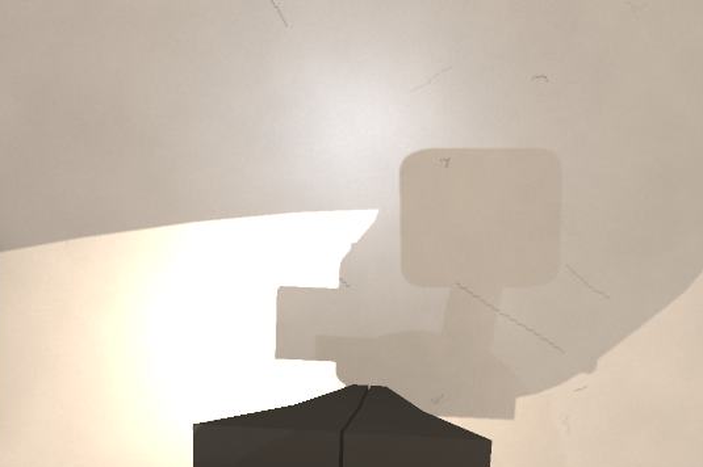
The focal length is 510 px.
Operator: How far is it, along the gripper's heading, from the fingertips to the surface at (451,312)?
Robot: 0.015 m
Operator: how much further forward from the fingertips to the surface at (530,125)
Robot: 0.017 m
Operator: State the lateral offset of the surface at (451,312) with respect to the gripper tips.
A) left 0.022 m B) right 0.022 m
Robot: B
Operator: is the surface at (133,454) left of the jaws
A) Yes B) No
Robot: A
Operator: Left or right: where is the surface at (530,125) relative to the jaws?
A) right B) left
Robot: A
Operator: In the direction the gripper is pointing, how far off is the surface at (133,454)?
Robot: 0.013 m
